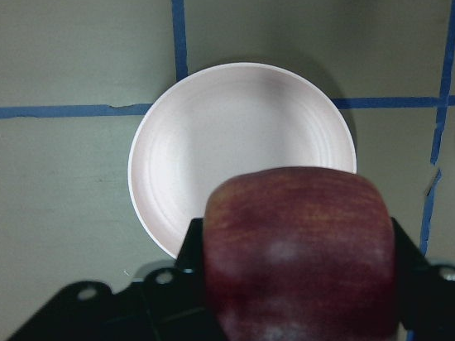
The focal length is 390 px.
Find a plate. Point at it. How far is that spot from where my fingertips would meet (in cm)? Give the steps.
Where the fingertips would meet: at (293, 235), depth ≈ 15.9 cm
Plate: at (236, 118), depth ≈ 34.3 cm
Forward = object depth − fingertip depth = 34.3 − 15.9 = 18.4 cm
Right of the fingertips ≈ -3.8 cm
Down from the fingertips ≈ -5.9 cm
Straight-line distance = √(forward² + right² + down²) = √(18.4² + (-3.8)² + (-5.9)²) = 19.7 cm
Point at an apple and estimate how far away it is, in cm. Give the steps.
Location: (300, 246)
Opposite edges: (204, 255), (394, 253)
Size in pixels = √((394 − 204)² + (255 − 253)²) = 190 px
Physical size ≈ 6.1 cm
Depth = focal length × physical size ÷ size in pixels = 390 × 6.1 ÷ 190 = 12.5 cm
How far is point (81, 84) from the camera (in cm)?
32.4
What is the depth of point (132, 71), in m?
0.33
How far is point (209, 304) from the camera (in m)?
0.12
